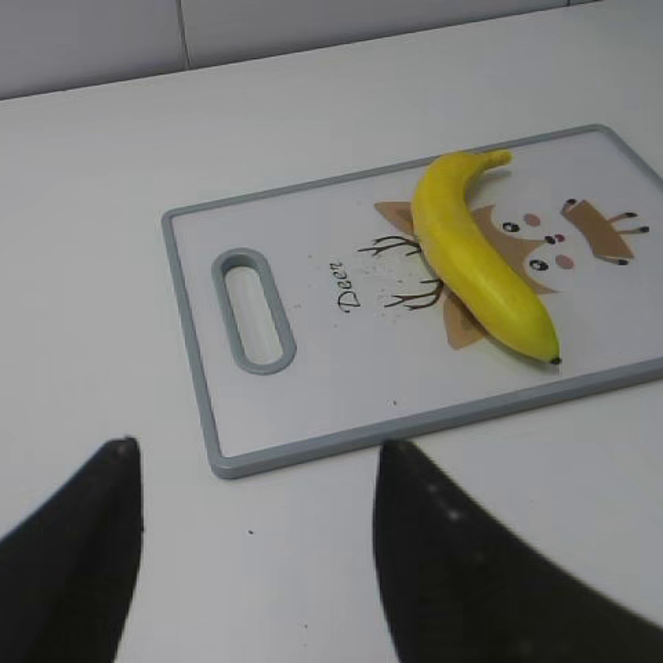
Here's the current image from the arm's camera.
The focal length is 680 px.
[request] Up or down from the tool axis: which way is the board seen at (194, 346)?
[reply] down
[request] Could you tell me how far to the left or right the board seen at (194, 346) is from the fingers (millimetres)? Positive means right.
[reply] -36
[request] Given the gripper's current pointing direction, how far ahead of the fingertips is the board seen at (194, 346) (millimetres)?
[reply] 293
